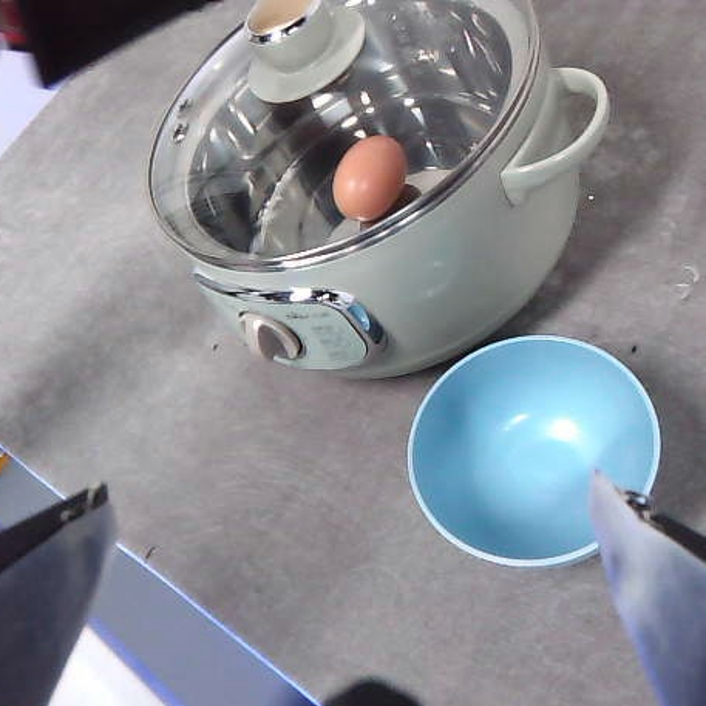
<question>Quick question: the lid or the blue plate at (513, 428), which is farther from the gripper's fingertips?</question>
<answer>lid</answer>
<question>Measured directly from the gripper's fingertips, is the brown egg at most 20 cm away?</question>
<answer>no</answer>
